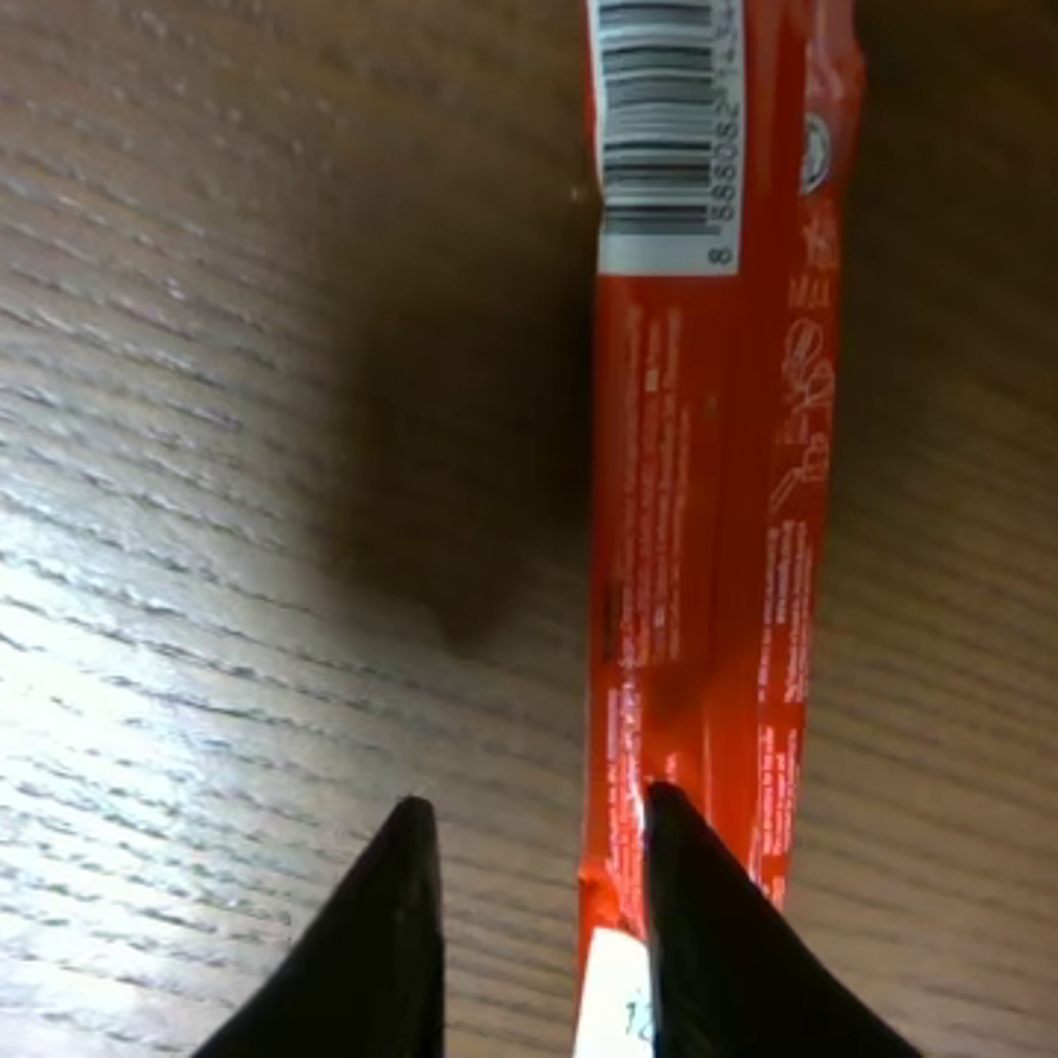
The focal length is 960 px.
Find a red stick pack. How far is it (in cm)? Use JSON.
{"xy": [718, 442], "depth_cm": 10.3}
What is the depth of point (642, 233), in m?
0.095
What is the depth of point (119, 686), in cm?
11.1
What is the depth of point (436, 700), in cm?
11.9
